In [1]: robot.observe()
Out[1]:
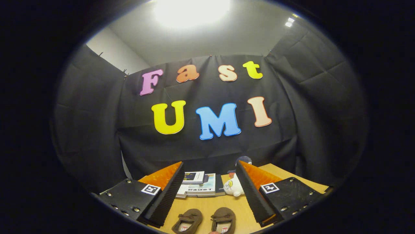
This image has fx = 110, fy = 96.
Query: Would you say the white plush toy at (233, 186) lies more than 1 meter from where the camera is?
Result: no
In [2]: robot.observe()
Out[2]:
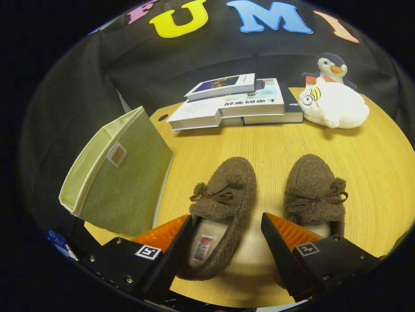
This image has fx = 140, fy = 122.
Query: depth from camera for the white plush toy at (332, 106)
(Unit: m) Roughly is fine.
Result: around 0.20 meters
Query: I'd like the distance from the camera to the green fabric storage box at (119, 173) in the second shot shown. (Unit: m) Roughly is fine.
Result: around 0.21 meters
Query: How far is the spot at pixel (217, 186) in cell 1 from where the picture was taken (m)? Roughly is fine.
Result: around 0.53 meters
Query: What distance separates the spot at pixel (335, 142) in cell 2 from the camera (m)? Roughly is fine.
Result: around 0.22 meters
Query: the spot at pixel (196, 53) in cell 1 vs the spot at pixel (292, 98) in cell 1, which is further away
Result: the spot at pixel (196, 53) in cell 1
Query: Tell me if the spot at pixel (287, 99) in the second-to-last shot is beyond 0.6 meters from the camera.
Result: yes
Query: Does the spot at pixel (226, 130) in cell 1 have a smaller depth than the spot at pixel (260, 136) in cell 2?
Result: no
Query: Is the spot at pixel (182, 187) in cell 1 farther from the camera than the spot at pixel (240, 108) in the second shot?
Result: yes
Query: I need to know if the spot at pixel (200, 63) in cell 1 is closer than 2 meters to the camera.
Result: yes
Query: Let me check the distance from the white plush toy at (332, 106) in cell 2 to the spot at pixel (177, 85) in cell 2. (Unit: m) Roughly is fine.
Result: around 0.77 meters
